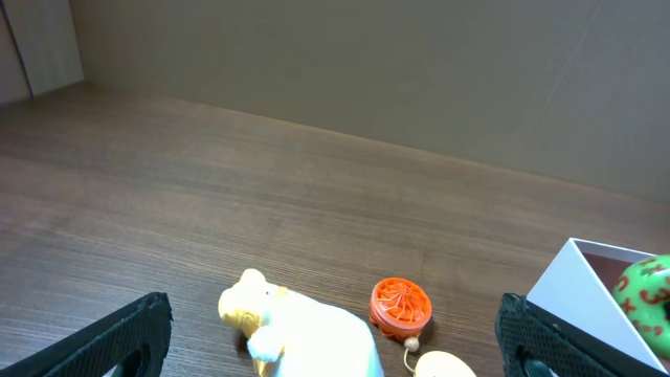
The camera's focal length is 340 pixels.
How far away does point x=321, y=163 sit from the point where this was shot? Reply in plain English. The picture puts point x=321, y=163 at a depth of 20 in.
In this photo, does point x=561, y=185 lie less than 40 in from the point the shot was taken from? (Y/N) Y
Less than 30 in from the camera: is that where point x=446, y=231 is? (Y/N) Y
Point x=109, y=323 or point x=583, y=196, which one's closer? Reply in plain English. Looking at point x=583, y=196 and point x=109, y=323, what sits nearer the lens is point x=109, y=323.
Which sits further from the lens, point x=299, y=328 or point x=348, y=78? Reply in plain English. Of point x=348, y=78 and point x=299, y=328, the one farther from the camera is point x=348, y=78.
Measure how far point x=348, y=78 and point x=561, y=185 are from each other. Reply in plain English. The real-world distance between point x=348, y=78 and point x=561, y=185 is approximately 17 in.
